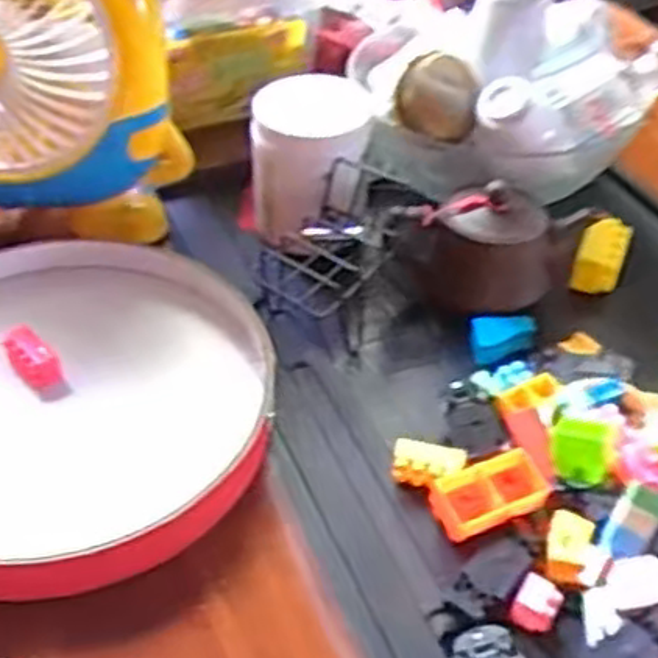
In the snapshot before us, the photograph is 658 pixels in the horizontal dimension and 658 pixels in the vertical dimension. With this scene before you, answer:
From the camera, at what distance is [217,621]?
0.49 metres

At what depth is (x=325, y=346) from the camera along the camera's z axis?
26.16 inches

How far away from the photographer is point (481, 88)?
2.231ft

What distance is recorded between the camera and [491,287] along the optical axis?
0.65 m

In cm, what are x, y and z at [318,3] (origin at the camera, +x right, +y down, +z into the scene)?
(-0.8, -28.0, 80.4)

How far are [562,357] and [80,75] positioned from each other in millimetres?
375

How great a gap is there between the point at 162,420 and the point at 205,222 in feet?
0.68

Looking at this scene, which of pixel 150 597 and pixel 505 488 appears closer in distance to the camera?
pixel 150 597

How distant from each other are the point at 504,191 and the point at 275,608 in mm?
317

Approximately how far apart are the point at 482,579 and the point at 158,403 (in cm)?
23.9

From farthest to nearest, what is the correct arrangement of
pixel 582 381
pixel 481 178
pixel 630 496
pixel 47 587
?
pixel 481 178 > pixel 582 381 > pixel 630 496 > pixel 47 587

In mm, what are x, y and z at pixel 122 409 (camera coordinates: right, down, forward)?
(-137, 53, 629)

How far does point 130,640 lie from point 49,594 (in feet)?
0.16

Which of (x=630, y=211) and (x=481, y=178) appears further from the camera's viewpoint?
(x=630, y=211)

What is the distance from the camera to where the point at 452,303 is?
651mm

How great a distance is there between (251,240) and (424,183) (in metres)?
0.15

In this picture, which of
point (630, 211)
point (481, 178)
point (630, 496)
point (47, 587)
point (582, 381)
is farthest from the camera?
point (630, 211)

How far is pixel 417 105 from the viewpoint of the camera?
2.298 ft

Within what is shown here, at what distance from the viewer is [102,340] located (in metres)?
0.63

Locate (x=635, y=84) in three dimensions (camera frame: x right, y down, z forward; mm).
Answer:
(224, -178, 697)

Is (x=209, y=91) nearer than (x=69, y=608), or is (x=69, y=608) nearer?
(x=69, y=608)

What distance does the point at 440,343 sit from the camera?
0.67m

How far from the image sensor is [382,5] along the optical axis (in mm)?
882
